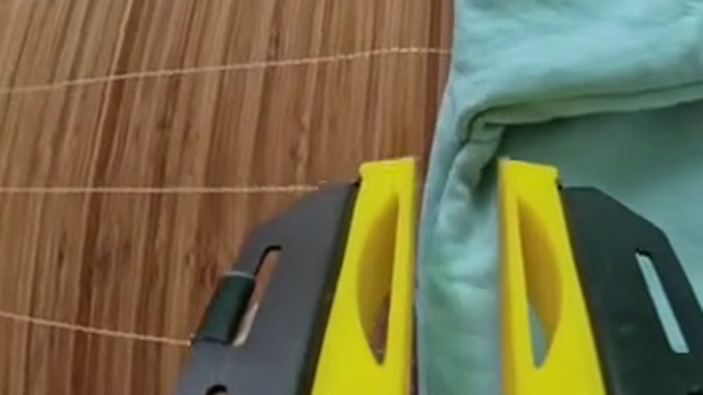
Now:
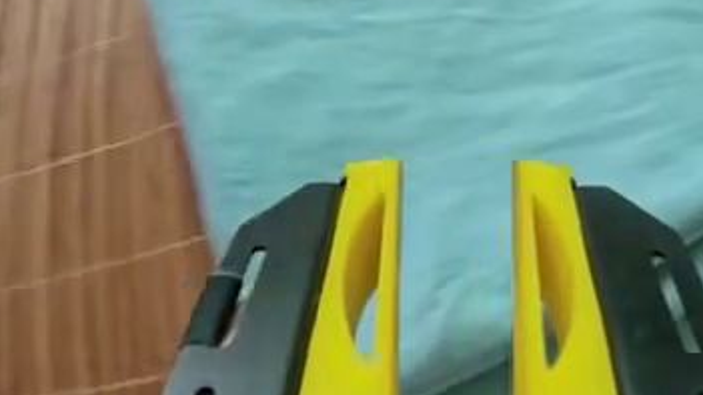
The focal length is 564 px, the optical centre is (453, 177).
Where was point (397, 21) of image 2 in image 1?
out of view
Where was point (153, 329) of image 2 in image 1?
[349, 6]
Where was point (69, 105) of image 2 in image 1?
out of view
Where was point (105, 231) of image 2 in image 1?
out of view
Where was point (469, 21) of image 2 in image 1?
out of view
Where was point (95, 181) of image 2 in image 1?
out of view
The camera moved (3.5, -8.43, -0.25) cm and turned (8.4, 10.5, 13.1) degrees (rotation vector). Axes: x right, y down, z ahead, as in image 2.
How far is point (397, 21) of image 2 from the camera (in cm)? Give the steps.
Same point in image 1: out of view, so can't triangulate
Depth by eye ≈ 25.7 cm
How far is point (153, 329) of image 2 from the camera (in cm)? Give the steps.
Same point in image 1: (349, 6)
Lens distortion: too large to triangulate
Depth by eye ≈ 21.1 cm
